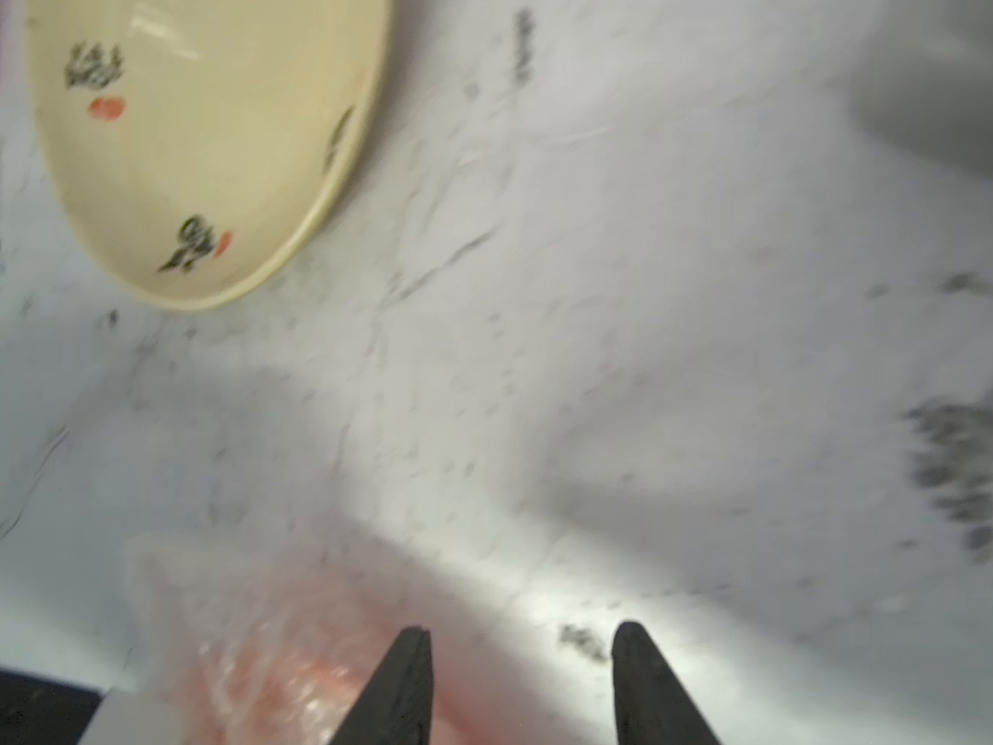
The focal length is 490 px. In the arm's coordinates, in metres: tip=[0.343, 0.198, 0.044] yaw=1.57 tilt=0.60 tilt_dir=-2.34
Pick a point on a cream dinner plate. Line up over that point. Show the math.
Cream dinner plate: at (205, 55)
Spot straight below the gripper: (569, 590)
Gap right in the image ≈ -0.118 m
Gap up in the image ≈ 0.139 m
Image right, in the arm's axes = (cos(yaw), sin(yaw)) = (cos(1.57), sin(1.57)) = (0.001, 1.000)
Image up, in the arm's axes = (-sin(yaw), cos(yaw)) = (-1.000, 0.001)
Move = gap right × image right + gap up × image up = -0.118 × (0.001, 1.000) + 0.139 × (-1.000, 0.001) = (-0.139, -0.118) m
New position = tip + move = (0.343, 0.198) + (-0.139, -0.118) = (0.204, 0.080) m
Length of the move = √((-0.139)² + (-0.118)²) = 0.182 m
Lined up before moving (within 0.02 m)? 0.182 ≥ 0.02, so no
